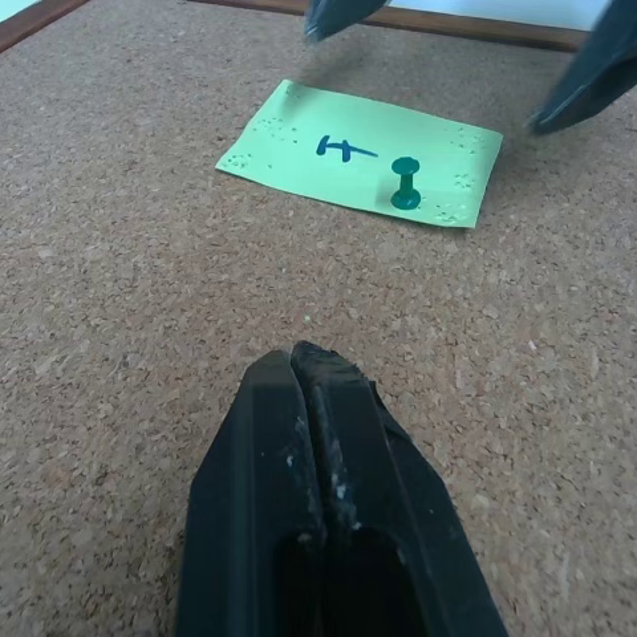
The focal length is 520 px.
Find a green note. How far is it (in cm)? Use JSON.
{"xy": [320, 145], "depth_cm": 16.3}
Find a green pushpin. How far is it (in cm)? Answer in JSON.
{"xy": [405, 199], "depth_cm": 14.0}
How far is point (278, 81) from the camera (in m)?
0.19
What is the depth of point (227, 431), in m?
0.08
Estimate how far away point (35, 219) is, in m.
0.14
